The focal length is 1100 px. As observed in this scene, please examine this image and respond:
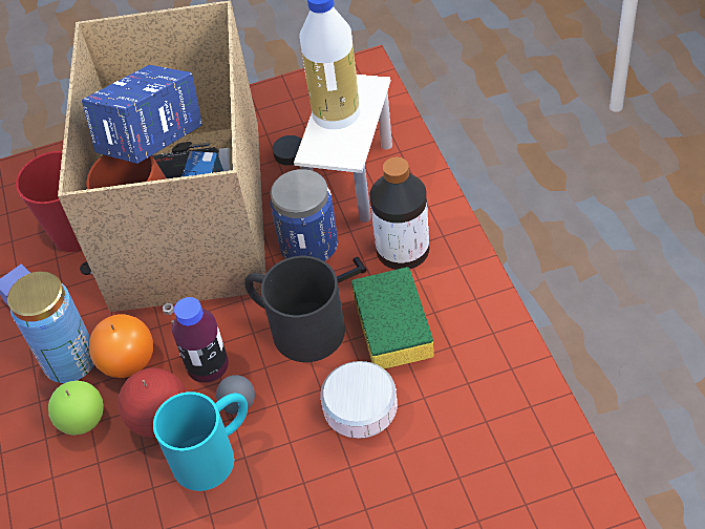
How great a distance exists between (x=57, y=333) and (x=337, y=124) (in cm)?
42.7

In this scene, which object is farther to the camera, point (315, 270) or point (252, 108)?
point (252, 108)

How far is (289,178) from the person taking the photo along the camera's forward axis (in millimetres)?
1340

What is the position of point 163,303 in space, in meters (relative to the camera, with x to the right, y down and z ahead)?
(-0.238, 0.049, 1.372)

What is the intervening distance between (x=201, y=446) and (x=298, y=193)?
34.2 centimetres

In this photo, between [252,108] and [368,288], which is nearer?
[368,288]

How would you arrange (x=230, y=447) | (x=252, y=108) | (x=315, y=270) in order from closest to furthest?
(x=230, y=447), (x=315, y=270), (x=252, y=108)

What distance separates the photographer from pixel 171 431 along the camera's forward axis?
1211mm

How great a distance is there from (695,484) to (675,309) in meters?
0.359

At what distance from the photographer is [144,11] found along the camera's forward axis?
2.769 meters

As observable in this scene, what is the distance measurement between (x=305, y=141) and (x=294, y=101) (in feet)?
0.740

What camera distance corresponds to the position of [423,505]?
3.863 ft

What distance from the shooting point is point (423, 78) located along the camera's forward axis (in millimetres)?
2520

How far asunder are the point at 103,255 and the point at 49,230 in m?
0.153

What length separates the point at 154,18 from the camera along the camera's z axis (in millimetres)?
1392

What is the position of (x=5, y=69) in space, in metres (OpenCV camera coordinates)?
(-0.853, -0.479, 2.678)

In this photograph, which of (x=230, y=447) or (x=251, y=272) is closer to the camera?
(x=230, y=447)

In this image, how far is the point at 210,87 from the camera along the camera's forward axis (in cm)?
149.1

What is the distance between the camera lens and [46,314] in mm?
1210

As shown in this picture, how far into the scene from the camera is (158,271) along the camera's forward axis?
132.1cm

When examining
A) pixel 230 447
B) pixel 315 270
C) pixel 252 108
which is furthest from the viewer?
pixel 252 108

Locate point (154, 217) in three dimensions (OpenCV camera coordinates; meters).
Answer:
(-0.225, -0.053, 1.246)

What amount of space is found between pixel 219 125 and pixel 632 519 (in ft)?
2.536
